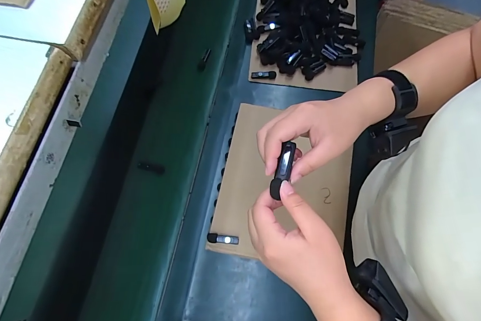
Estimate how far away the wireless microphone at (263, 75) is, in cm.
69.8
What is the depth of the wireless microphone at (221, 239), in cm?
55.5
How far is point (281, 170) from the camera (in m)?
0.271
